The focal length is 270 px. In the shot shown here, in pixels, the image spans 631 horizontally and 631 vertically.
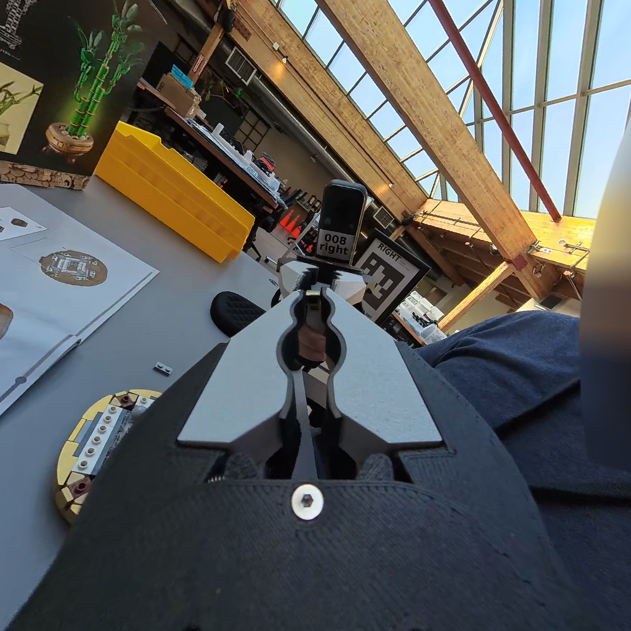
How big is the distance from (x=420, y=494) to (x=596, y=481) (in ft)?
0.896

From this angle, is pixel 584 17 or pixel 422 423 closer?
pixel 422 423

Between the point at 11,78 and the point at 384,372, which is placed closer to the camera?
the point at 384,372

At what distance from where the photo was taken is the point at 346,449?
0.241 ft

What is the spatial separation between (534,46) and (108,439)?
662.3 cm

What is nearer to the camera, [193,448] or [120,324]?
[193,448]

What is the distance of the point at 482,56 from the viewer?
174.28 inches

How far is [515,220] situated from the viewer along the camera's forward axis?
185.11 inches

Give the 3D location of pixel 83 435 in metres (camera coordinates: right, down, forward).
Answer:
(-0.143, 0.074, 0.166)

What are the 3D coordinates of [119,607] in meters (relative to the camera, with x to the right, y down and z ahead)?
(-0.028, 0.043, 0.039)

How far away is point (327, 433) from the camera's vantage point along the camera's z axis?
379 millimetres

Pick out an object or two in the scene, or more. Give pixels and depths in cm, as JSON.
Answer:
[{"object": "grey table", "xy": [169, 324], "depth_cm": 32.5}, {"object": "yellow bin", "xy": [175, 189], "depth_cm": 51.3}, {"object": "loose grey plate", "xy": [163, 369], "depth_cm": 26.5}, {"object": "open instruction booklet", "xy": [65, 272], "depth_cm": 27.4}]

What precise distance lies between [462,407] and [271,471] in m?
0.244

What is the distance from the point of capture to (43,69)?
0.275 meters

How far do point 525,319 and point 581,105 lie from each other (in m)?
5.977

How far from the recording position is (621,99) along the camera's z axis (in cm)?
358.6

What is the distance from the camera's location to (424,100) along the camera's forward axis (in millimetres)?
3858

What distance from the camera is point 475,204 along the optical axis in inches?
178.19
